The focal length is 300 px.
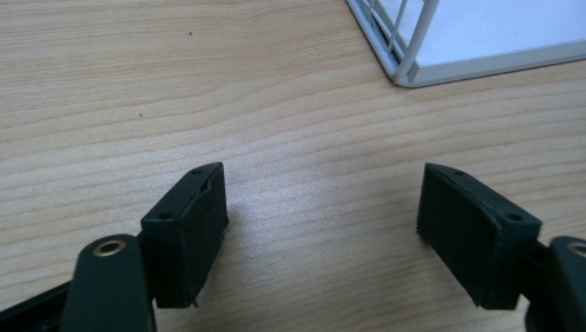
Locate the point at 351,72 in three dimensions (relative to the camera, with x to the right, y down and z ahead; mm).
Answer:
(28, -44, 142)

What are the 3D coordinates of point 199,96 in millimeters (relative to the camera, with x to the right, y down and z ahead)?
(-42, -32, 135)

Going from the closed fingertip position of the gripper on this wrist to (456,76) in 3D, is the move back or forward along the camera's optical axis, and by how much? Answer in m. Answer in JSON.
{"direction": "forward", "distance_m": 0.019}

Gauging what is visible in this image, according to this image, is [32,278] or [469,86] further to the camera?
[469,86]

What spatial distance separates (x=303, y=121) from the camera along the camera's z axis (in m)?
0.128

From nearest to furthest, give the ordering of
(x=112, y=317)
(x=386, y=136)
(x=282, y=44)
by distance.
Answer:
(x=112, y=317) < (x=386, y=136) < (x=282, y=44)

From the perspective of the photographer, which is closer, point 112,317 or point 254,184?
point 112,317

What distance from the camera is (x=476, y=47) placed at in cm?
12.8

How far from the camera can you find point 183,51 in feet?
0.491

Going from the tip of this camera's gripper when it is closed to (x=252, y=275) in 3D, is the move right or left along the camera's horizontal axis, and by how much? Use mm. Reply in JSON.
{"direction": "left", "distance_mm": 23}

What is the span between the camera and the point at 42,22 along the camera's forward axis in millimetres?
161

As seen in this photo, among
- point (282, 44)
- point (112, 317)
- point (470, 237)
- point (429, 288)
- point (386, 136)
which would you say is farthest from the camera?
point (282, 44)

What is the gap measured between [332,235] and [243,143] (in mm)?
51

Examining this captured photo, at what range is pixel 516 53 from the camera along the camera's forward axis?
12.7cm

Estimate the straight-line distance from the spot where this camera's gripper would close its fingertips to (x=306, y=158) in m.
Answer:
0.013

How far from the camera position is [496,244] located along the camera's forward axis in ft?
0.208

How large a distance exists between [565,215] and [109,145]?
17.5 cm

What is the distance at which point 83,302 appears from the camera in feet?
0.162

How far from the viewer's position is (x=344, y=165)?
11.7cm

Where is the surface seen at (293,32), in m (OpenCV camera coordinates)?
(0.000, -0.070, 0.156)

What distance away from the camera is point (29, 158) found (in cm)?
11.9

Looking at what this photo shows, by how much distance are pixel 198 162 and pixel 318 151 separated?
1.88 inches

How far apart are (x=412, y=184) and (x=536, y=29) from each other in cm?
9.5

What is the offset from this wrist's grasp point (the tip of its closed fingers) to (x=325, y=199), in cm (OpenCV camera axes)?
(0.2, 0.5, -0.3)

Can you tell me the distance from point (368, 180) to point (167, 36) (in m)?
0.125

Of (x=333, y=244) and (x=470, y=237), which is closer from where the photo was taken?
(x=470, y=237)

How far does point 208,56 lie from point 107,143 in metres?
0.062
